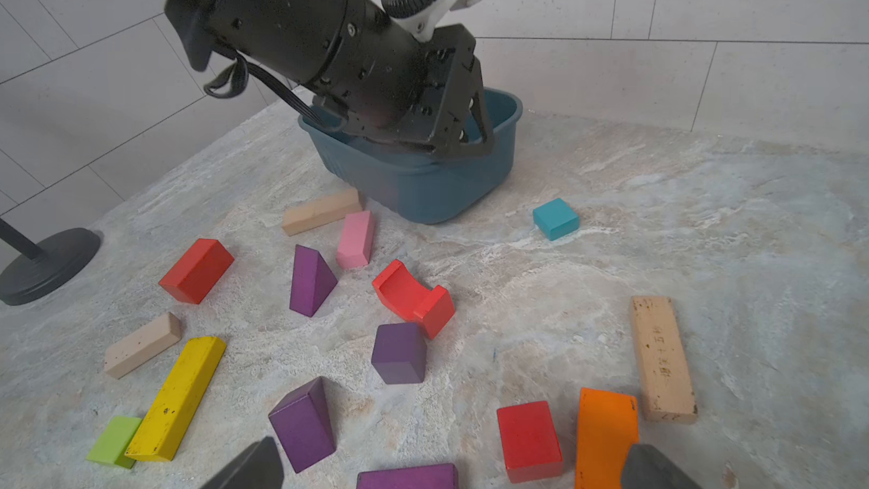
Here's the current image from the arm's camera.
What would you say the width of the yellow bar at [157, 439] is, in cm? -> Around 3.3 cm across.
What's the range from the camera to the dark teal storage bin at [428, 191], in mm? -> That's 307 mm.
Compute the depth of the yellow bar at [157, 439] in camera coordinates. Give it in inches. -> Looks like 10.2 in.
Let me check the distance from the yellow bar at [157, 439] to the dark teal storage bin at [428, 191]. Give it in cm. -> Somewhere around 26.3 cm.
